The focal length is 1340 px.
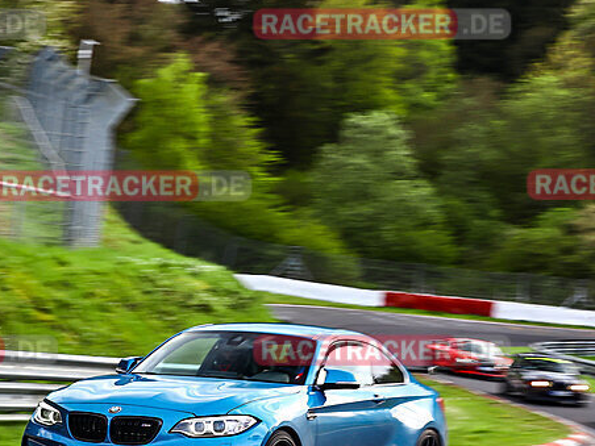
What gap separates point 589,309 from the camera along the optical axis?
5396 cm

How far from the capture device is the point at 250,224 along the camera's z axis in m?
66.2

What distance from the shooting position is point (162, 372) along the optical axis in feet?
31.7

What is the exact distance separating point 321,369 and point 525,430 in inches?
487

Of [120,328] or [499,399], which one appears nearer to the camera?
[120,328]

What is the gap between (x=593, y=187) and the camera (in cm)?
6674

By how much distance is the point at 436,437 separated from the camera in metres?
11.1

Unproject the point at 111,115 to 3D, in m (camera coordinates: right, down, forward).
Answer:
(-2.92, -1.70, 21.37)

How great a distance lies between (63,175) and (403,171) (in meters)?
49.3

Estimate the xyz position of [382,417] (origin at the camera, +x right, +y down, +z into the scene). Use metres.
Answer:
(0.65, 1.49, 10.28)

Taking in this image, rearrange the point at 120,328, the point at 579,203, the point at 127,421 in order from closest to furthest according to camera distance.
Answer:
1. the point at 127,421
2. the point at 120,328
3. the point at 579,203

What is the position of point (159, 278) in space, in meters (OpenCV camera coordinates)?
(-2.08, 0.84, 20.57)

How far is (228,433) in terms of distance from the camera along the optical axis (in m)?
8.48

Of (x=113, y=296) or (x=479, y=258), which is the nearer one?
(x=113, y=296)

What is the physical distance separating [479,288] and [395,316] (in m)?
7.88

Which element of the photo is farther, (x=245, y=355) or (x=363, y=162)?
(x=363, y=162)

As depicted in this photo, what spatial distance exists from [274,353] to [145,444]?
165 cm

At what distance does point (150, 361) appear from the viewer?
994 cm

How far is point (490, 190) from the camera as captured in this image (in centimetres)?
7191

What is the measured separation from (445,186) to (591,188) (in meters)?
8.91

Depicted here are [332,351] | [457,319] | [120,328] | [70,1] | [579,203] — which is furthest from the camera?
[579,203]

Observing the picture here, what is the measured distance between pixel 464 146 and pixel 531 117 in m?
4.07

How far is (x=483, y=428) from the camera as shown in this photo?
21.2 meters
